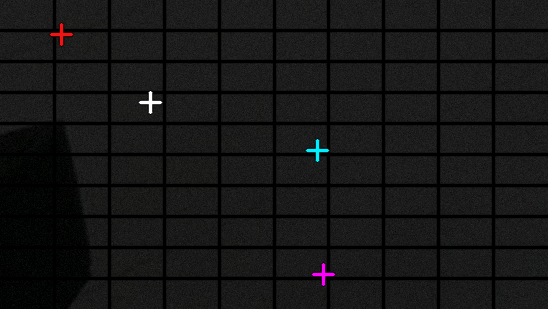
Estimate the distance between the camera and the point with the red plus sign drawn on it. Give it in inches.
About 9.4 in.
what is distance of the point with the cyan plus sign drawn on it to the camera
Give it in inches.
About 8.3 in.
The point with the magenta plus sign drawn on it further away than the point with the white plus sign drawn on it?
No.
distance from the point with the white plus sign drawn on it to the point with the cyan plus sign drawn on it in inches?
About 2.3 in.
